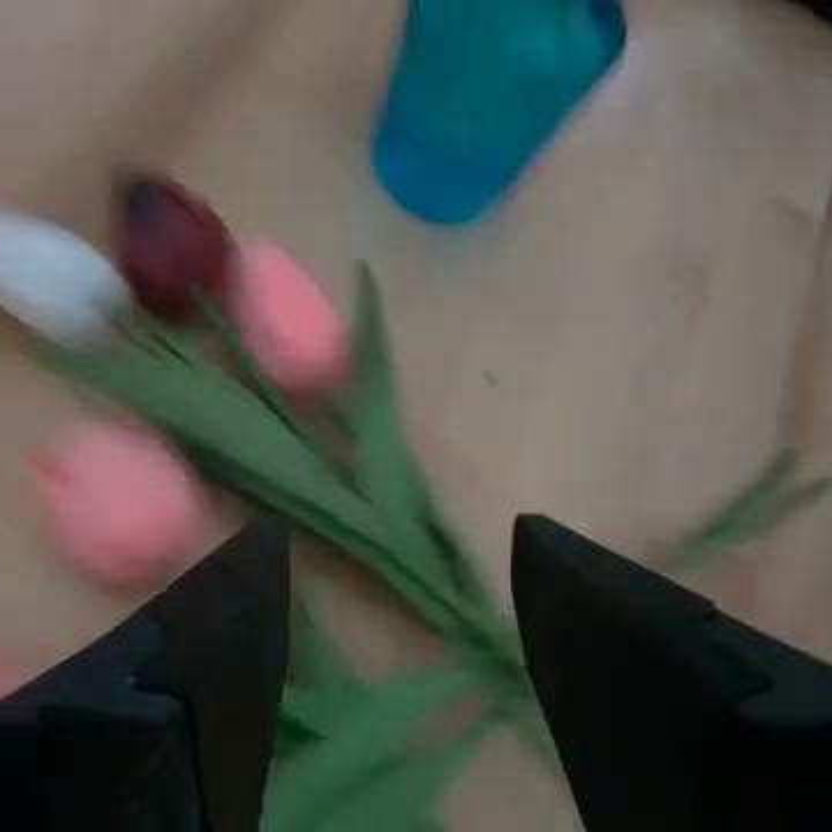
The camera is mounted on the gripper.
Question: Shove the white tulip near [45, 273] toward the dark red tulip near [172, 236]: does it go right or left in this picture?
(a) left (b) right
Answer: b

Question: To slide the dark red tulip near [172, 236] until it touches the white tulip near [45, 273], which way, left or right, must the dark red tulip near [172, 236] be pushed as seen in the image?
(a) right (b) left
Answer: b

